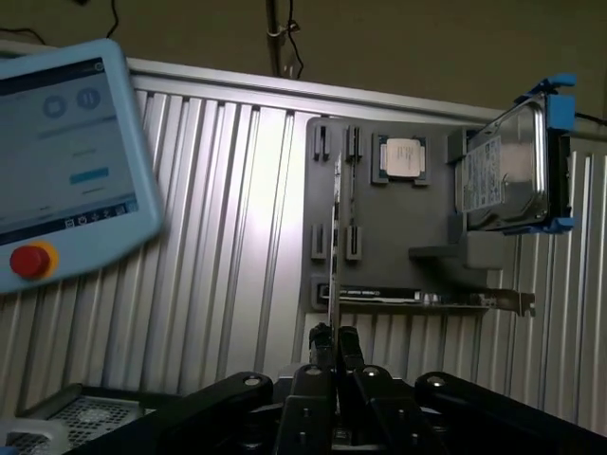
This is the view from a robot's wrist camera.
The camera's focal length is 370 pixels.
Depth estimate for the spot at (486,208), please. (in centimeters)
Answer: 33.5 cm, roughly.
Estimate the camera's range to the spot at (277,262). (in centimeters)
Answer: Its depth is about 40.3 cm.
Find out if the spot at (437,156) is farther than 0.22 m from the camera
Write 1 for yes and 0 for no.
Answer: 1
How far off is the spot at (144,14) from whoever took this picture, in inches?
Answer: About 50.7 in from the camera.
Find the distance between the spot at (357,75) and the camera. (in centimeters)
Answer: 131.4 cm from the camera.
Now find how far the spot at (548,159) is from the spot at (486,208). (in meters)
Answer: About 0.077 m, straight-line.
